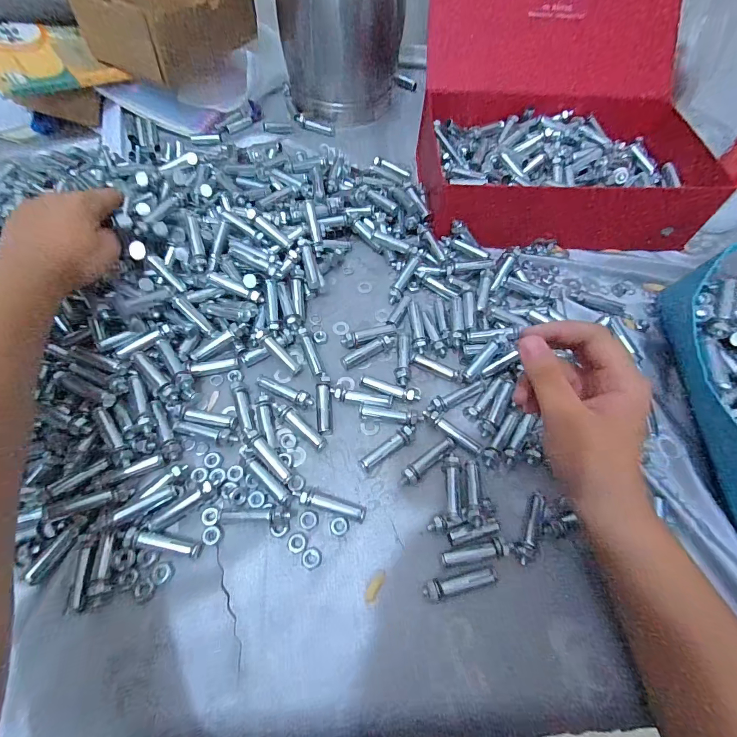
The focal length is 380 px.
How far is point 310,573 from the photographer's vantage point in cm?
26.8

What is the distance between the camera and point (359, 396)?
0.34 m

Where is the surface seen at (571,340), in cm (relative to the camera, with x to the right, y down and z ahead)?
(12.4, -1.7, 23.9)

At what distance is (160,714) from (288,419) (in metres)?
0.20

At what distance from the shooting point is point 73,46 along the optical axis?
50.9 centimetres

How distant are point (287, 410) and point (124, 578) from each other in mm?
162

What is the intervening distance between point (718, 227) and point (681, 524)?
0.39 meters

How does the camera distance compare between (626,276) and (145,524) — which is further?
(626,276)

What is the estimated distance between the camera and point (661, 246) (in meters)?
0.46

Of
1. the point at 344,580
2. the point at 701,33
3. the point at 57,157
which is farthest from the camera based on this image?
the point at 701,33

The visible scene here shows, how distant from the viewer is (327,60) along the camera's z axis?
517mm

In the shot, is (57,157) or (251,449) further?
(57,157)

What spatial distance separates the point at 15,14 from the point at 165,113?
21.0cm

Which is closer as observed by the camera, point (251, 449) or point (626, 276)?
point (251, 449)

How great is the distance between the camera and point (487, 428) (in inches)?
12.84

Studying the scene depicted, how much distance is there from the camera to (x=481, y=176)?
0.42 metres

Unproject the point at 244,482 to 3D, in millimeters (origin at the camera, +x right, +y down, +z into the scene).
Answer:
(-98, 90, 297)

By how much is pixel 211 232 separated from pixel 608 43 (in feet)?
1.65

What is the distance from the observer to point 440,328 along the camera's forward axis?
0.38 metres

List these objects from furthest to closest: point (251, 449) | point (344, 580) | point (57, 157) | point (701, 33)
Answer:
1. point (701, 33)
2. point (57, 157)
3. point (251, 449)
4. point (344, 580)

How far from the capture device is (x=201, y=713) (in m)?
0.23

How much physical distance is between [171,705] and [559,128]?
25.43 inches

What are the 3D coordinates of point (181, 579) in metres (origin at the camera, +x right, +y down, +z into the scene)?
(-0.131, 0.149, 0.263)
